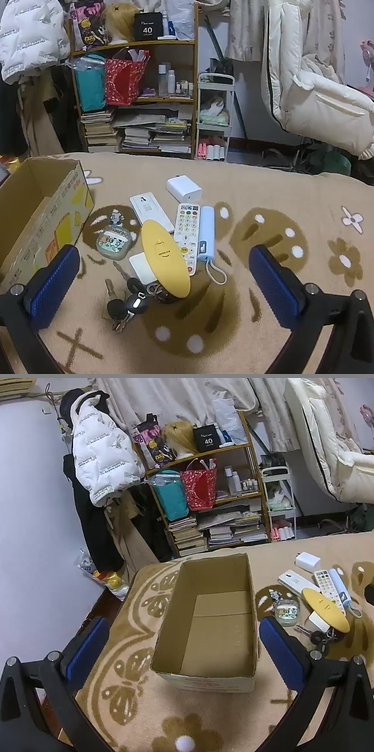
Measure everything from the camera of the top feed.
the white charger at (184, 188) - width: 7.2 centimetres
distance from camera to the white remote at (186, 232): 33.1 centimetres
